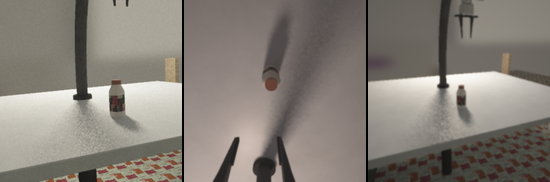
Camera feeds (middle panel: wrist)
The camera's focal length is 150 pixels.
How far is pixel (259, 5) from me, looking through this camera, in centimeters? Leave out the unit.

37.5

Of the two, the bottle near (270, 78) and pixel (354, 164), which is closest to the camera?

bottle near (270, 78)

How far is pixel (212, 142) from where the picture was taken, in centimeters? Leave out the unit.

52.8

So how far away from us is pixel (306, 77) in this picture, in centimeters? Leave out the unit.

45.2

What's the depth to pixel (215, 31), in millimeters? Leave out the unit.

392

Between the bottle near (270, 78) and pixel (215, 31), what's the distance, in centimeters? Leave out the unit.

20.9

